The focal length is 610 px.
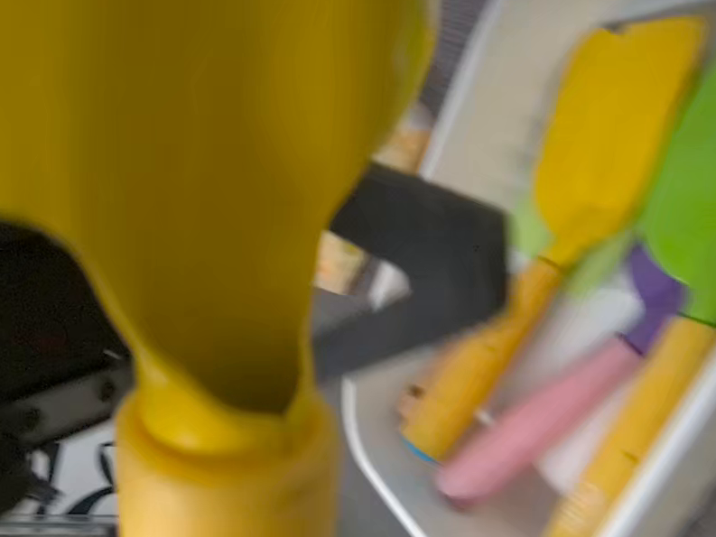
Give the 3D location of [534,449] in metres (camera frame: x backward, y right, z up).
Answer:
(-0.285, 0.078, -0.078)

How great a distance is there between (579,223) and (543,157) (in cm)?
3.8

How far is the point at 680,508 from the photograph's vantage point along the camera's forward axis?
0.791 ft

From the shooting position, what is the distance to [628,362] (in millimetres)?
270

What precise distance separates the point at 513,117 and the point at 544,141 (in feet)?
0.069

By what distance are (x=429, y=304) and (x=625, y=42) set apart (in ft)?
0.763

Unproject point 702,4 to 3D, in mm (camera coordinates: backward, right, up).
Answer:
(-300, 136, 97)

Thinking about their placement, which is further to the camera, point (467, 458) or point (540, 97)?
point (540, 97)

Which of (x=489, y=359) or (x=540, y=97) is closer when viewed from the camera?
(x=489, y=359)

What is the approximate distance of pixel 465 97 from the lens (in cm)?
32.1

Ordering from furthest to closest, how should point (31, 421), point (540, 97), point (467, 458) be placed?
point (540, 97), point (467, 458), point (31, 421)

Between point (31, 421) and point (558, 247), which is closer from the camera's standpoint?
point (31, 421)

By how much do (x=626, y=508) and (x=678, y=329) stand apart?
72mm

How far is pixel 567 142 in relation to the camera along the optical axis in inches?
12.30

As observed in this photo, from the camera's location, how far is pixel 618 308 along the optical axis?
30.2cm

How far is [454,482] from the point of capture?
29.7cm

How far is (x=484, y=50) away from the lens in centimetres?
31.4

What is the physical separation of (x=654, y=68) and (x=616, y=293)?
0.285ft

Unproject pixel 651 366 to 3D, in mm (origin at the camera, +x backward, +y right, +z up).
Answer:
(-252, 108, -37)

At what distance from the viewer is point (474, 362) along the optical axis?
0.986 feet

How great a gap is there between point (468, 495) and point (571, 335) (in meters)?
0.086

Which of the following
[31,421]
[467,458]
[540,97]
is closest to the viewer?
[31,421]

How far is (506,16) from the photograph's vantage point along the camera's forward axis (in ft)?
1.015
